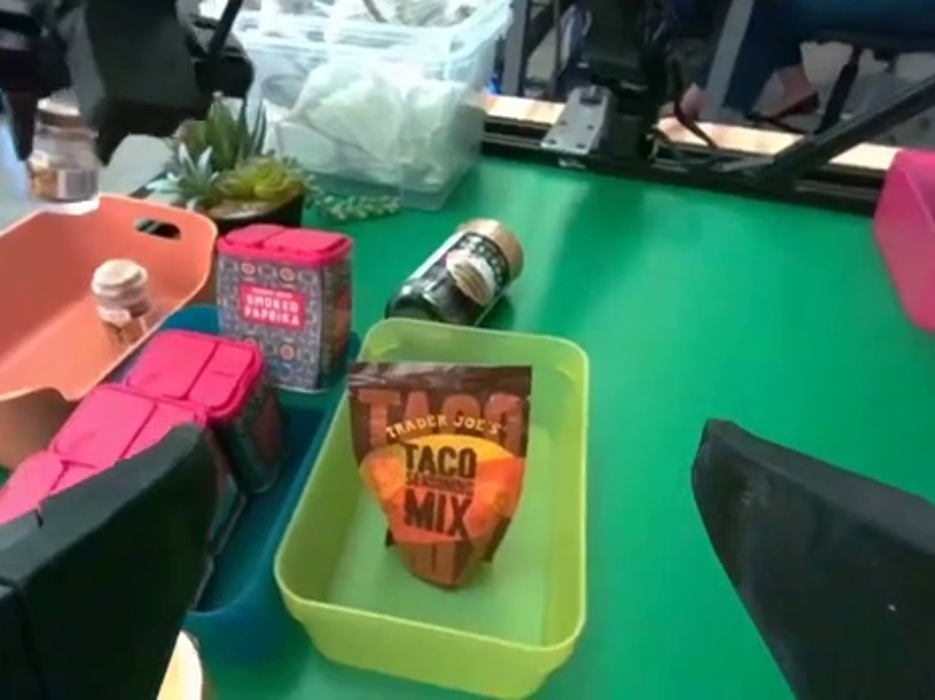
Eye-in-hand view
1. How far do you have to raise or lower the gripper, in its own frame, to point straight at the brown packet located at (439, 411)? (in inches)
2.6 inches down
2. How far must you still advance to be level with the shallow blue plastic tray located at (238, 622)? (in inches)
around 4.4 inches
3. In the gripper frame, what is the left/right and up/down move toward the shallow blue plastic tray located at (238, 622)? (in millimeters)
74 millimeters left; 141 millimeters down
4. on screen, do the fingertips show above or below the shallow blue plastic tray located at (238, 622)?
above
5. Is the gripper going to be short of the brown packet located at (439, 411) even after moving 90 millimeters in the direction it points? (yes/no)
yes
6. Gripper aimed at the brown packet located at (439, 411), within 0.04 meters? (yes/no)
no
